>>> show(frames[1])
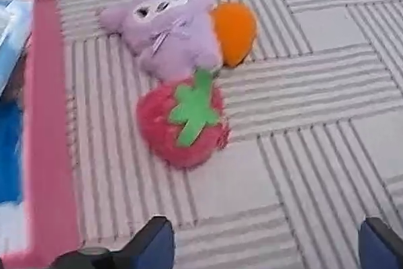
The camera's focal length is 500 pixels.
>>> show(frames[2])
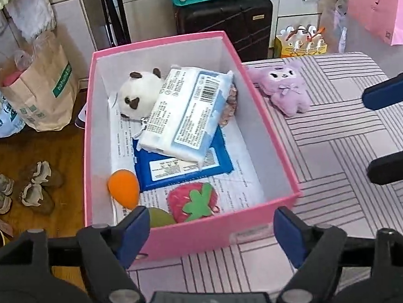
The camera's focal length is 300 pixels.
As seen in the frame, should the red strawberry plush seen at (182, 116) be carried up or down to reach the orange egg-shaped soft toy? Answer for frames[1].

up

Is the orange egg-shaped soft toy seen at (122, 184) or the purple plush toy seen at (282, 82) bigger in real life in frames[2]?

the purple plush toy

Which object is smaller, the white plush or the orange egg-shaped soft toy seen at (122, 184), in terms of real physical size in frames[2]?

the orange egg-shaped soft toy

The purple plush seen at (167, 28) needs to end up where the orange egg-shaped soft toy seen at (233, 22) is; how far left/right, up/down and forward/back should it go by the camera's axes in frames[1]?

right: 50 millimetres, up: 6 millimetres and forward: 14 millimetres

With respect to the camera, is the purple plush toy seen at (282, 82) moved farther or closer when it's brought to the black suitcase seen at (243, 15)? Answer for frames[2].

farther

